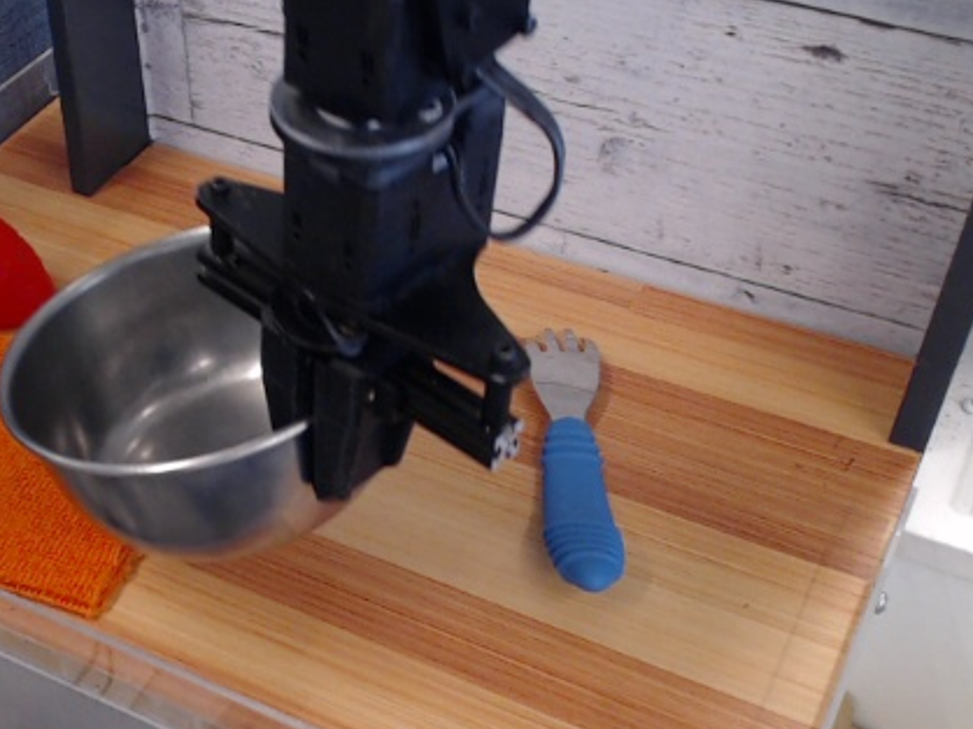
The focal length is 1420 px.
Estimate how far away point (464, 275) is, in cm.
33.2
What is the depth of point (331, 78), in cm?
29.0
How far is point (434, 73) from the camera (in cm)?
28.8
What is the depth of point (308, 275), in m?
0.330
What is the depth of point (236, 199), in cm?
35.1
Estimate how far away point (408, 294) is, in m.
0.327
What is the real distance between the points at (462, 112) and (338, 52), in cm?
3.6
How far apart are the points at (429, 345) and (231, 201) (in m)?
0.069
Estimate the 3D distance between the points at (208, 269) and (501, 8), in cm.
11.6
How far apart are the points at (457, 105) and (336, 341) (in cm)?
6.9
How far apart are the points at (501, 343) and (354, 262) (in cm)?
3.7
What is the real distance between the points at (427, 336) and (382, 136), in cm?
4.8
